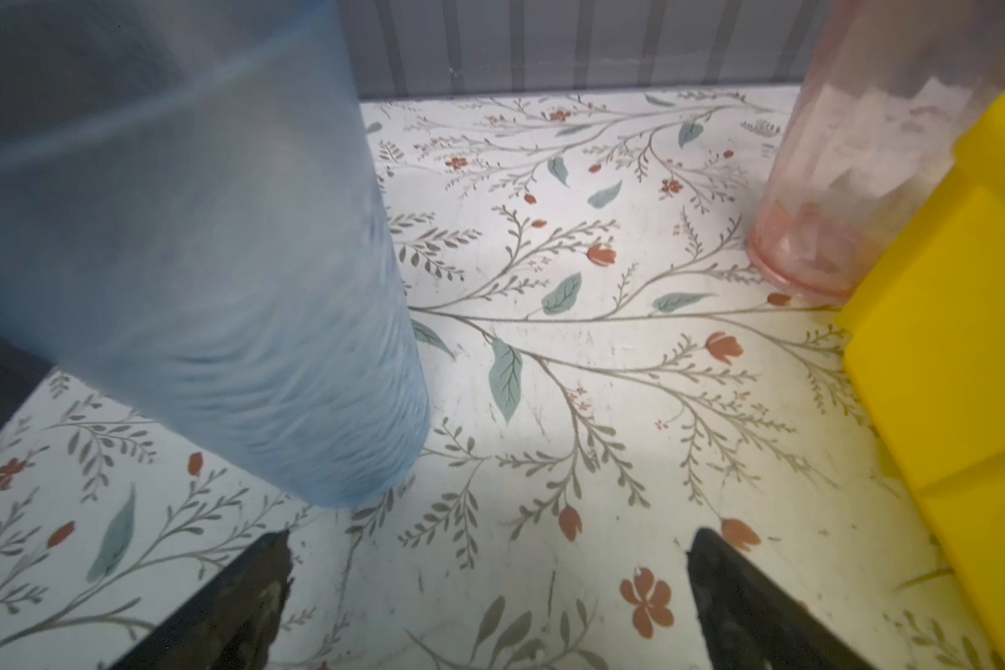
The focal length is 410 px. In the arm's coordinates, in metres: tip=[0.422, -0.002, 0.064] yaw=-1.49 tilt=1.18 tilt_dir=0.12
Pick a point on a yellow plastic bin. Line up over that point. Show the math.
Yellow plastic bin: pixel (952, 317)
Where the gripper would land: (496, 598)
Gap right in the picture ≈ 0.147 m
Gap up in the picture ≈ 0.059 m
Picture right, in the arm's axes = (cos(yaw), sin(yaw)) = (cos(-1.49), sin(-1.49)) = (0.081, -0.997)
Picture up, in the arm's axes = (-sin(yaw), cos(yaw)) = (0.997, 0.081)
Move = gap right × picture right + gap up × picture up = 0.147 × (0.081, -0.997) + 0.059 × (0.997, 0.081) = (0.071, -0.142) m
Goal = tip + move = (0.422, -0.002) + (0.071, -0.142) = (0.493, -0.144) m
Distance to move = √(0.071² + (-0.142)²) = 0.159 m
Lined up to begin with (within 0.02 m)? 0.159 ≥ 0.02, so no
